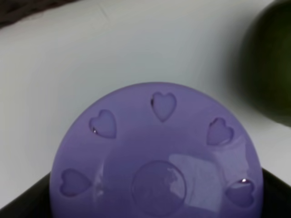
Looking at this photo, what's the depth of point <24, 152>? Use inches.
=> Point <24, 152> sits about 7.0in away.
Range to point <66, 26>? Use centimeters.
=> 18.6cm or so.
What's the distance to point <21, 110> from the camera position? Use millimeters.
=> 179mm, roughly.
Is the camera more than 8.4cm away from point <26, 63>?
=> yes
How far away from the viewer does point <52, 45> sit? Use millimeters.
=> Its depth is about 184mm.
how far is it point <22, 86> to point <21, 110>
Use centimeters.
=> roughly 1.6cm
